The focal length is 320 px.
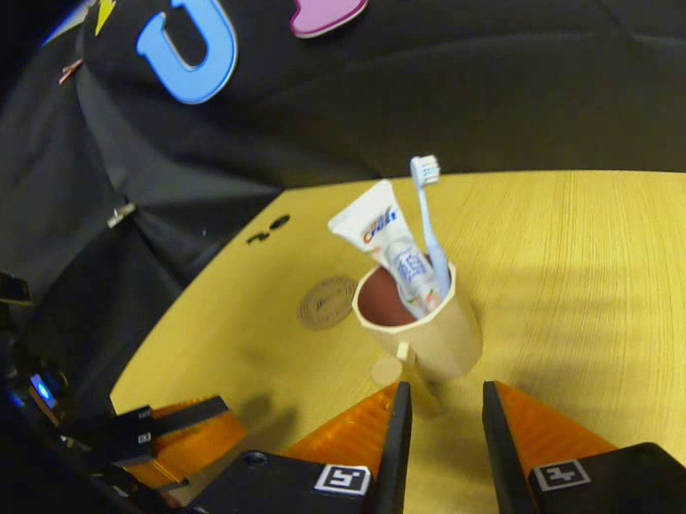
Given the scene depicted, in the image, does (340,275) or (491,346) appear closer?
(491,346)

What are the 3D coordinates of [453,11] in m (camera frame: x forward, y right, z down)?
(0.221, 0.088, -0.295)

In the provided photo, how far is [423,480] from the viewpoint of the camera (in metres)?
0.176

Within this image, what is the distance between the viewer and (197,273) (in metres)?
1.004

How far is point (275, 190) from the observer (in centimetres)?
79.4

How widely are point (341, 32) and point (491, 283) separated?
15.21 inches

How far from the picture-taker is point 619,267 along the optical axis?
0.210m

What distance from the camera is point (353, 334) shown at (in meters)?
0.336

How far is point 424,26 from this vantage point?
0.254 m

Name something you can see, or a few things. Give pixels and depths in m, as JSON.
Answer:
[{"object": "desktop", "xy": [645, 308], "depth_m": 0.167}, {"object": "cup", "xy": [427, 327], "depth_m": 0.186}, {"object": "coaster", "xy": [325, 301], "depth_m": 0.403}, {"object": "toothpaste", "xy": [388, 243], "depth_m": 0.206}]

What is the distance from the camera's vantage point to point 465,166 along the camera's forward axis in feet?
1.452

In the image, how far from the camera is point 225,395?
366 millimetres

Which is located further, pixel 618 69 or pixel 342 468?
pixel 618 69

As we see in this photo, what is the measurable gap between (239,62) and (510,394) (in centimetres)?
57.9

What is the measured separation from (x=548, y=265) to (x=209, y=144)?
0.682 metres

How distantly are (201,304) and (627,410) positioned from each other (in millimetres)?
658

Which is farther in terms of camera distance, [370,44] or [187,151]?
[187,151]

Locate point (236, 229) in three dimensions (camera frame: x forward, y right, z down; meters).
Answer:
(0.921, -0.330, -0.087)
